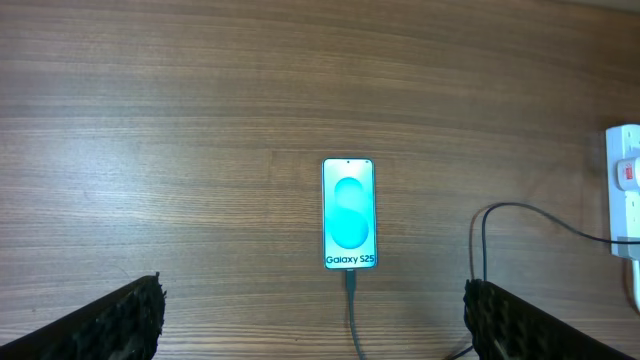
For alignment with the phone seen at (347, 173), the direction of travel is right.
In the gripper's forward direction, the gap from the tips to the phone measures 326mm.
